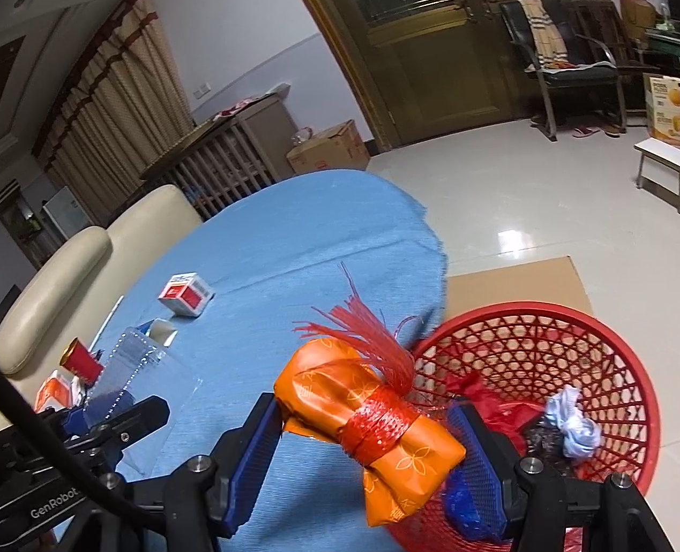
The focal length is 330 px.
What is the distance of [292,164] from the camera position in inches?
91.12

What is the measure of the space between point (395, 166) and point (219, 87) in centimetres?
169.2

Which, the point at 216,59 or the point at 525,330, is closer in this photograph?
the point at 525,330

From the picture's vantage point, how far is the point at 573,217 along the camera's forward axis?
3.559ft

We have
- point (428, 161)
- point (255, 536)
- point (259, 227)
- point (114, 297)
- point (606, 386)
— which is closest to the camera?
point (255, 536)

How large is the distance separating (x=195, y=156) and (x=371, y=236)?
2.250 m

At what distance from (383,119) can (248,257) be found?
2.307 meters

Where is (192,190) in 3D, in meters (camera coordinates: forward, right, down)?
(2.370, -1.170, -0.698)

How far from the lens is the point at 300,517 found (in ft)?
0.613

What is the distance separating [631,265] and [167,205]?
5.299 ft

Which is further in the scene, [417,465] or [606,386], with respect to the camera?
[606,386]

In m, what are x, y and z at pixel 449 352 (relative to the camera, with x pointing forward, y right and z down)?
(0.290, 0.103, 0.071)

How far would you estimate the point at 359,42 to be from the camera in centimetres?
202.1

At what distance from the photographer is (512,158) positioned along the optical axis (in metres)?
1.644

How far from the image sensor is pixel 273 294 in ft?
1.245

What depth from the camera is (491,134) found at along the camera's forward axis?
2044mm

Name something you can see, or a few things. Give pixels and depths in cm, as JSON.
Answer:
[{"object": "cream sofa", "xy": [82, 266], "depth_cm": 72.8}, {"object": "red plastic basket", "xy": [619, 357], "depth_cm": 18.8}]

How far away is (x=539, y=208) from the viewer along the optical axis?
1.225 m
